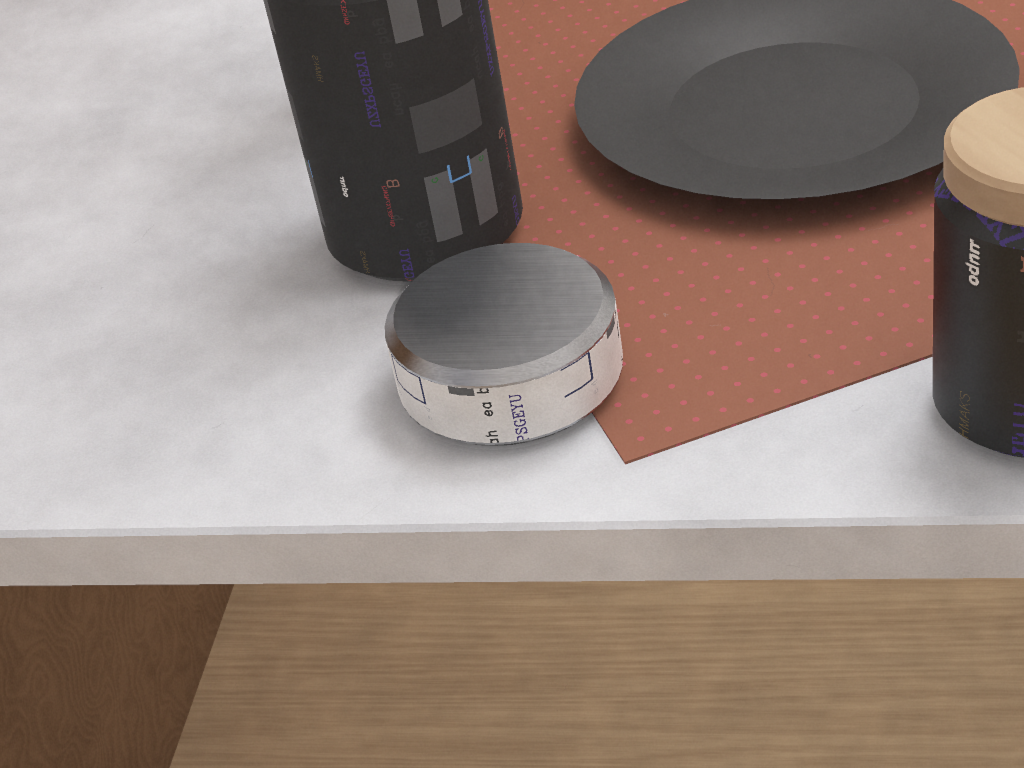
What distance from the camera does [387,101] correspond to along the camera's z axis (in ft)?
2.09

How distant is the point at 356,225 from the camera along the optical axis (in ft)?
2.23

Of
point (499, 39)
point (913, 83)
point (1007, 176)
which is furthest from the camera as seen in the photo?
point (499, 39)

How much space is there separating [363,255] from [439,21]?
0.11 metres

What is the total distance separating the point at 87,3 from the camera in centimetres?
96.3

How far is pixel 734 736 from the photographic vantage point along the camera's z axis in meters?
1.47

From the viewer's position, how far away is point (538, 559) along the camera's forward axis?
0.58m

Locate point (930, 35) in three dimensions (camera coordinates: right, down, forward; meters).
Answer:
(0.190, -0.158, 0.768)

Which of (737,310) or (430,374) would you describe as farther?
(737,310)

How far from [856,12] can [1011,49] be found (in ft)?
0.28

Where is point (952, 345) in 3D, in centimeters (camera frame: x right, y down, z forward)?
(14.3, -1.3, 55.1)

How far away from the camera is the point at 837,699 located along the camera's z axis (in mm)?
1485

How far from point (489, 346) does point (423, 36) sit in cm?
12.2

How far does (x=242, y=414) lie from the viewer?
2.116ft

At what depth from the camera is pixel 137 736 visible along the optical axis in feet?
4.82

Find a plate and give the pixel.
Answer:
(789, 92)

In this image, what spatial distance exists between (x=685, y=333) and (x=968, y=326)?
5.14 inches

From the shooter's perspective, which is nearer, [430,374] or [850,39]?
[430,374]
